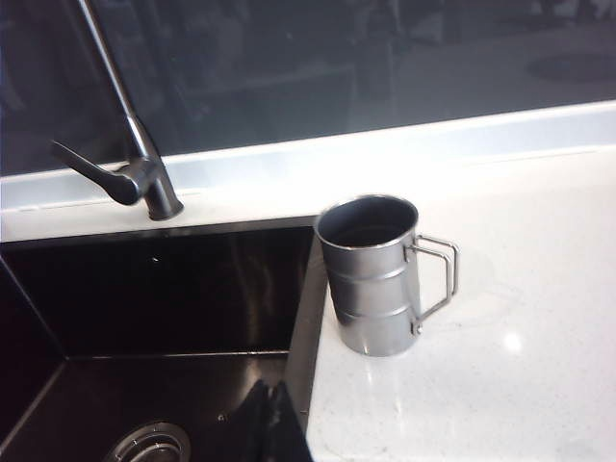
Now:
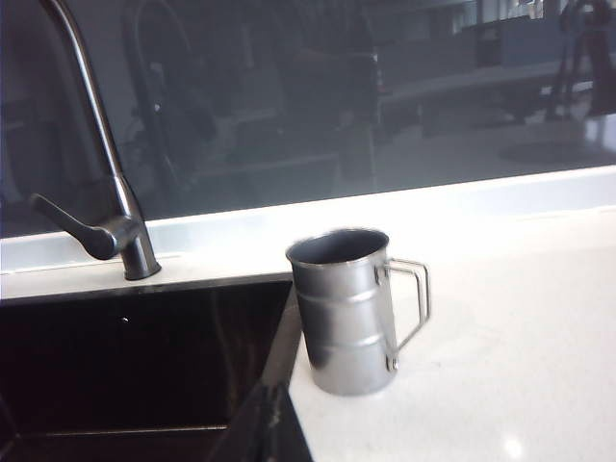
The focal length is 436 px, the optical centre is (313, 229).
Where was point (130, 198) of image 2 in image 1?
[145, 138]
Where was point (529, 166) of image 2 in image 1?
[564, 97]
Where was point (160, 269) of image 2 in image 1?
[182, 207]
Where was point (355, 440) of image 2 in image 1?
[382, 401]
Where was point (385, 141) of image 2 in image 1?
[410, 71]
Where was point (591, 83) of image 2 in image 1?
out of view
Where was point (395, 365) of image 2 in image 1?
[419, 329]
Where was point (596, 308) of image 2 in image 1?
out of view
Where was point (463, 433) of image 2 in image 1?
[481, 398]
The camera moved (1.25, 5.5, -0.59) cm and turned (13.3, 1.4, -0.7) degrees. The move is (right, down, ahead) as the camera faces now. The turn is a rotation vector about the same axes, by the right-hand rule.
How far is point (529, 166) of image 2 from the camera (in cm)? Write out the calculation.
In image 1: (564, 97)
Lens distortion: small
Corrected for the turn = (564, 97) rotated by (-13.3, -1.4, 0.7) degrees = (541, 206)
Shift in y = 206 - 166 = 40 px
Pixels from centre = 206 - 229 = -23 px
Depth = (focal length * move down - pixels from centre * move ahead) / shift = (436 * 5.5 - (-23) * (-0.59)) / 40 = (2398 - 13.57) / 40 = 2384.43 / 40 = 59.6 cm
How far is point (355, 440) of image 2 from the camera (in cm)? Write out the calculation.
In image 1: (382, 401)
Lens distortion: small
Corrected for the turn = (382, 401) rotated by (-13.3, -1.4, 0.7) degrees = (376, 532)
Shift in y = 532 - 440 = 92 px
Pixels from centre = 532 - 229 = 303 px
Depth = (focal length * move down - pixels from centre * move ahead) / shift = (436 * 5.5 - 303 * (-0.59)) / 92 = (2398 - (-178.77)) / 92 = 2576.77 / 92 = 28.0 cm
